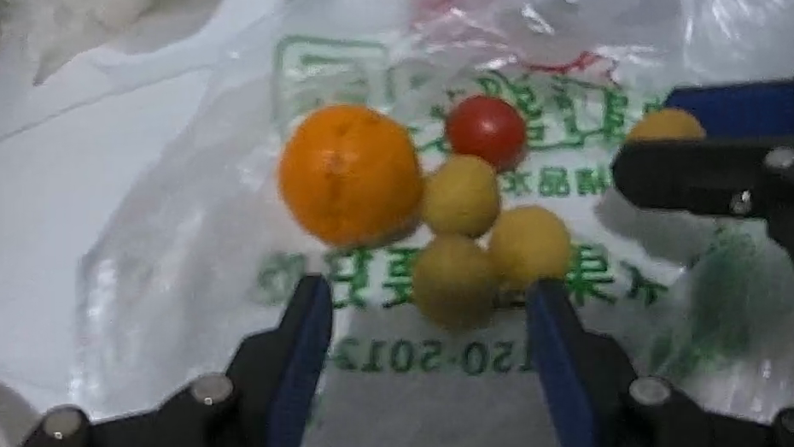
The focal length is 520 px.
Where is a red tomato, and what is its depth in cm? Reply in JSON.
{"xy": [487, 128], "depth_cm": 17.2}
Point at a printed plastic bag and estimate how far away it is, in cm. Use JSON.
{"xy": [464, 352], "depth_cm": 14.5}
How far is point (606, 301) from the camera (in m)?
0.15
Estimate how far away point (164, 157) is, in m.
0.15
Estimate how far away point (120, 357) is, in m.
0.11
